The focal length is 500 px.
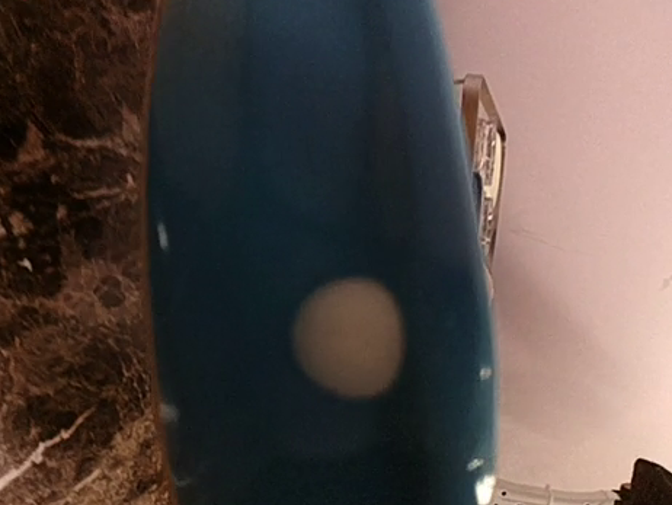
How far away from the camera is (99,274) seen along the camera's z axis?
0.649ft

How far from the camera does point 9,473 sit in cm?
15.9

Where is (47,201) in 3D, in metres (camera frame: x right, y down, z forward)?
(-0.109, -0.018, 0.167)

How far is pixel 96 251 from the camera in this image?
194 mm

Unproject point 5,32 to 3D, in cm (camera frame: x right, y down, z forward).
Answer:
(-11.4, -7.5, 13.4)

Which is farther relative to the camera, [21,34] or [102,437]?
[102,437]

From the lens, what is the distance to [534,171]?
695 millimetres

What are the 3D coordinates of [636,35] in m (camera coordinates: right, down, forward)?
(0.451, -0.311, 0.600)

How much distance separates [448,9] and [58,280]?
716 millimetres

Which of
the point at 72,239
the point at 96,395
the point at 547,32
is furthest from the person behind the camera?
the point at 547,32

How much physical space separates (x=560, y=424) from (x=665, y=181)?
0.411m

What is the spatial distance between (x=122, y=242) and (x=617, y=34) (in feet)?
2.382

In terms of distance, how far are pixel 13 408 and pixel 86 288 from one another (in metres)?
0.060

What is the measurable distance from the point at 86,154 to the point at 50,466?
0.135 m

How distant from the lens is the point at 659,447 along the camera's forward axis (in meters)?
0.664

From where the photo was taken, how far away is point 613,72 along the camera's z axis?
62.4cm

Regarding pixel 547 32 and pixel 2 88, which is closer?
pixel 2 88

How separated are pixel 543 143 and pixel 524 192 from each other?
0.259 ft

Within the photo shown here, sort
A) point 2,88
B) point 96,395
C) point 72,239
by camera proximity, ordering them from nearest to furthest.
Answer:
1. point 2,88
2. point 72,239
3. point 96,395

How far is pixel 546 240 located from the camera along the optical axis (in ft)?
2.312

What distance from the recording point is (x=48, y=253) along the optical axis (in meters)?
0.171

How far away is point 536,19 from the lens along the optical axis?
65.7 centimetres

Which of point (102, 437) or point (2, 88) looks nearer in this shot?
point (2, 88)
